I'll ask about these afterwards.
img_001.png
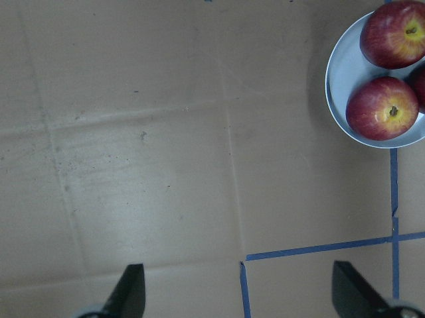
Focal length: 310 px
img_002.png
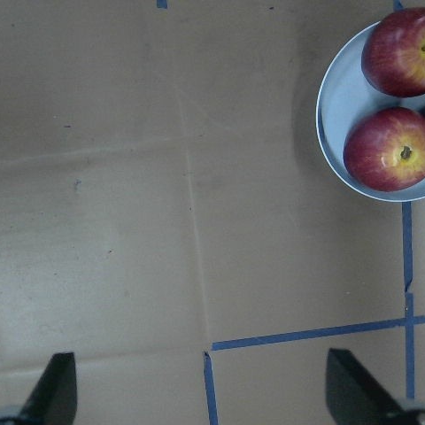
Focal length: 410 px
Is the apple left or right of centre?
Right

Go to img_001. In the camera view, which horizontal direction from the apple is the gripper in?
Left

